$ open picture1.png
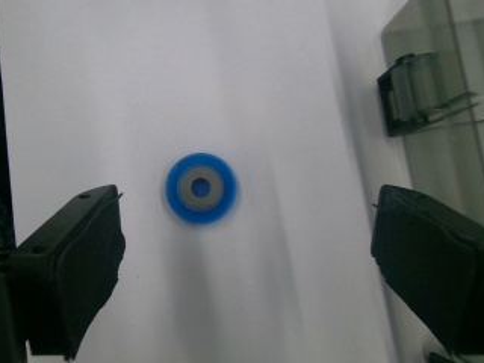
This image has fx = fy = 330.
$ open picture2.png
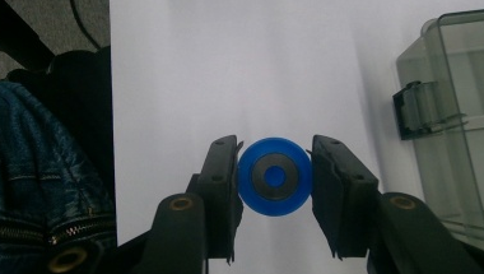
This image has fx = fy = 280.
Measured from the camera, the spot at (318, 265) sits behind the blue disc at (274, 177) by 58 millimeters.
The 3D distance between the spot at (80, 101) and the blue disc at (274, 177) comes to 252 millimeters.
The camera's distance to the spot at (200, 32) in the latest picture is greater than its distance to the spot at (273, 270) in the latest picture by 24 millimeters.
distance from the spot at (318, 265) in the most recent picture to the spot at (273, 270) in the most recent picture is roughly 24 millimeters
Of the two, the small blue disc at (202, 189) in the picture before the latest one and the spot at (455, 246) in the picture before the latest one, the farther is the small blue disc at (202, 189) in the picture before the latest one.
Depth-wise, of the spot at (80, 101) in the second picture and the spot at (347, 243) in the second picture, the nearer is the spot at (347, 243) in the second picture.
